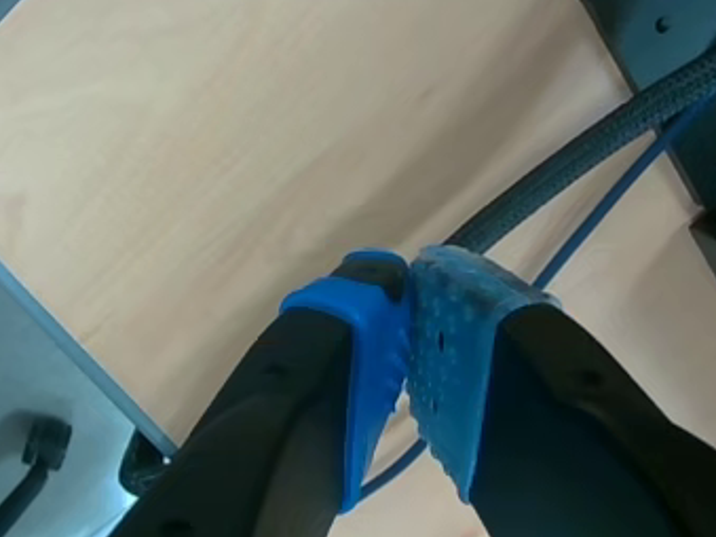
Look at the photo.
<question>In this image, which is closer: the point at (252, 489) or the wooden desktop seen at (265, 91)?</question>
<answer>The point at (252, 489), I think.</answer>
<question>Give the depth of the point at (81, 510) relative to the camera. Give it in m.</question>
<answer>Roughly 1.167 m from the viewpoint.</answer>
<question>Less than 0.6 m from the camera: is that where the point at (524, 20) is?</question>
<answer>yes</answer>
